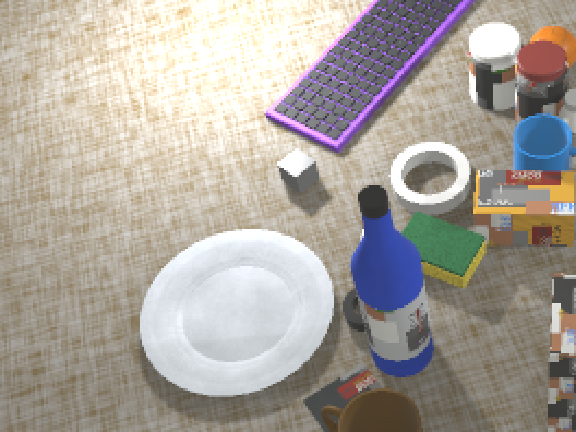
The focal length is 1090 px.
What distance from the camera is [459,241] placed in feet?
4.414

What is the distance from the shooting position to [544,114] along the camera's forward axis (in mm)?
1373

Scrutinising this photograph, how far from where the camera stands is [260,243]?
4.683 ft

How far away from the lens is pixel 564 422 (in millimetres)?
1169

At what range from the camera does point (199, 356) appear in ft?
4.418

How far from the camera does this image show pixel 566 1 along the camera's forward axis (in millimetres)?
1615

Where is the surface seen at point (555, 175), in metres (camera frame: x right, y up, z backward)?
(0.334, 0.051, -1.336)

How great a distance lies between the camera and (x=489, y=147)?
1.471 m

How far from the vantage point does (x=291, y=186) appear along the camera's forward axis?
148.8 centimetres

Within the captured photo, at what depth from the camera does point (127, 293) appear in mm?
1432
